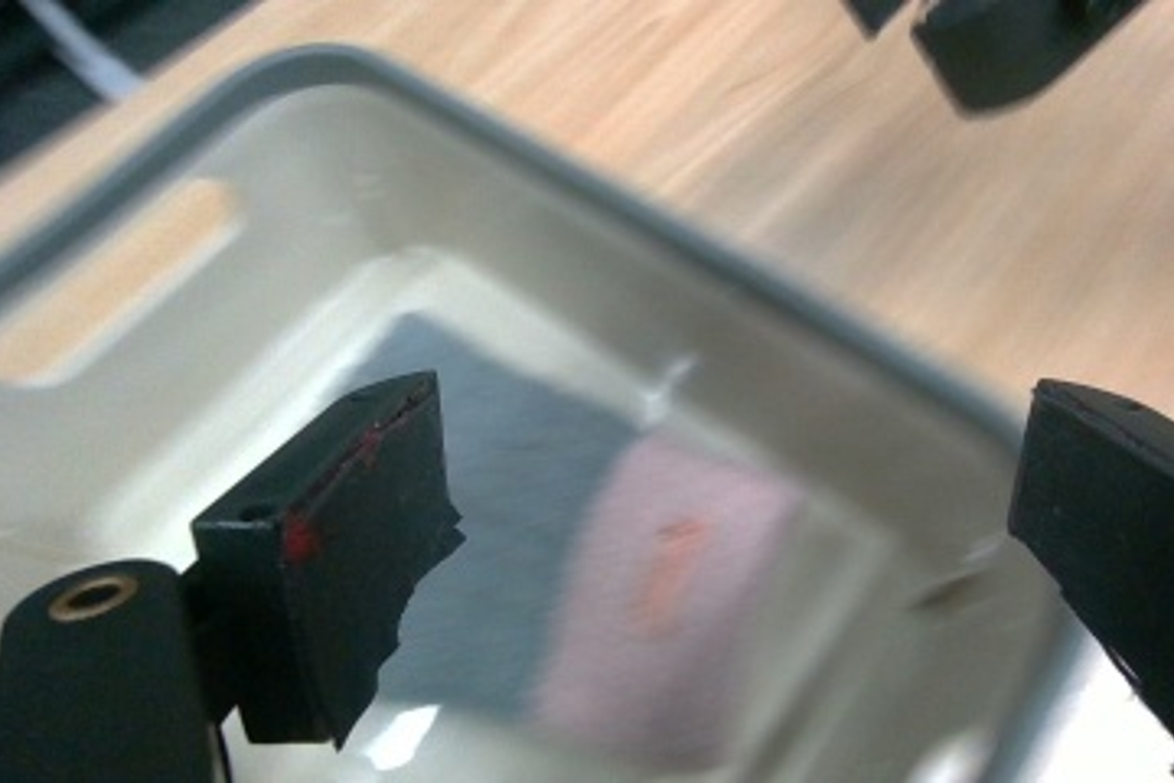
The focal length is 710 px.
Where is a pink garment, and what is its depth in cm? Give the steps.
Location: (637, 693)
Edge pixels: (571, 577), (747, 627)
Size in the image = √((747 - 571)² + (627 - 577)²) = 183 px
Actual size ≈ 5.6 cm
Distance from the camera = focal length · actual size / size in the image = 710 · 5.6 / 183 = 21.7 cm
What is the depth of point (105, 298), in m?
0.293
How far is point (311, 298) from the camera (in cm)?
27.0
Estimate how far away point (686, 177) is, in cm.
29.5
